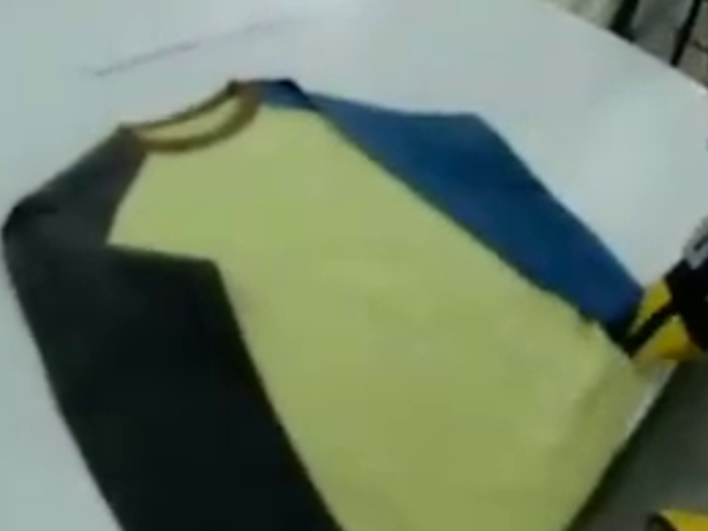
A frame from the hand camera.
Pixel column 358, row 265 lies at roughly 38.0 centimeters from the camera.
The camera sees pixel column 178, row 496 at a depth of 25.3 centimeters.
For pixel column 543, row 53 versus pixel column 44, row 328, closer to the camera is pixel column 44, row 328.
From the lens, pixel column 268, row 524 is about 25.1 centimeters away.
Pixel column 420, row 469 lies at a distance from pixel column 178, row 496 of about 12.2 centimeters.
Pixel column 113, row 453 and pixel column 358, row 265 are 19.5 centimeters apart.
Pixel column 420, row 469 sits 28.2 centimeters from the camera.
